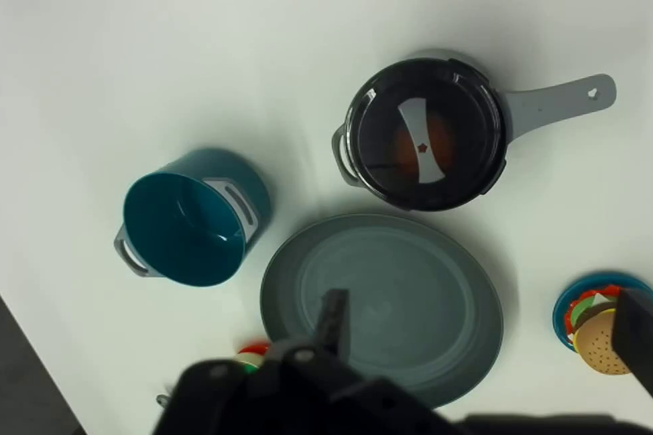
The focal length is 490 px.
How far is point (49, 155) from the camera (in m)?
0.518
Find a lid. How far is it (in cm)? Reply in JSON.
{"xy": [380, 127], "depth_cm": 34.5}
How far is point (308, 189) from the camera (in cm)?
48.7
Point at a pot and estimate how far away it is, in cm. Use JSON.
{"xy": [557, 106], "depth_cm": 33.6}
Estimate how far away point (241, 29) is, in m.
0.422
